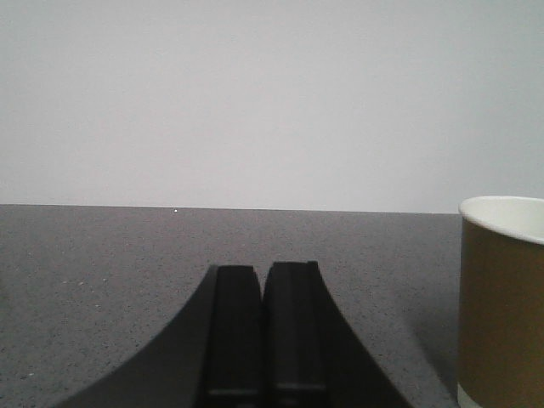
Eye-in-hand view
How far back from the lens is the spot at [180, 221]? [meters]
0.614 m
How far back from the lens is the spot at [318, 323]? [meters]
0.085 m
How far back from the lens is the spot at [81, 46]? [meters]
0.637 m
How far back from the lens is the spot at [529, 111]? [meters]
0.648 m
